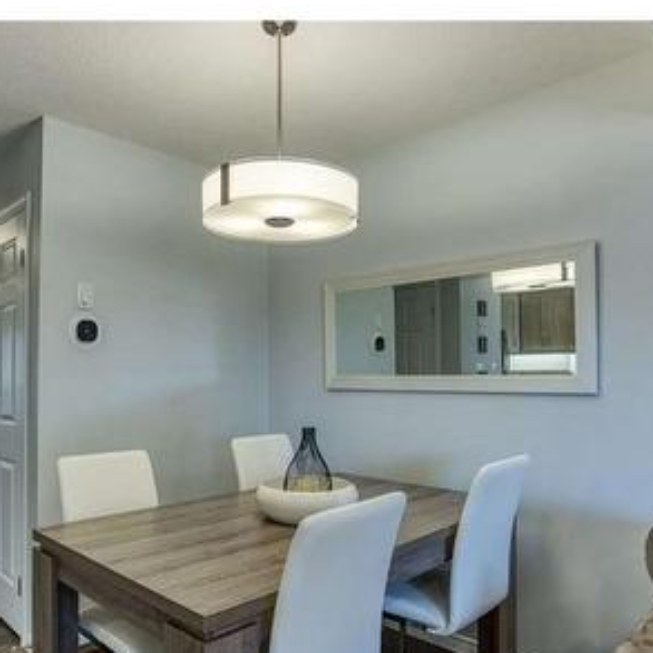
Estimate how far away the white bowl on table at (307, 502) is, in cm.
180.6
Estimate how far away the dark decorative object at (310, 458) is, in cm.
193.2
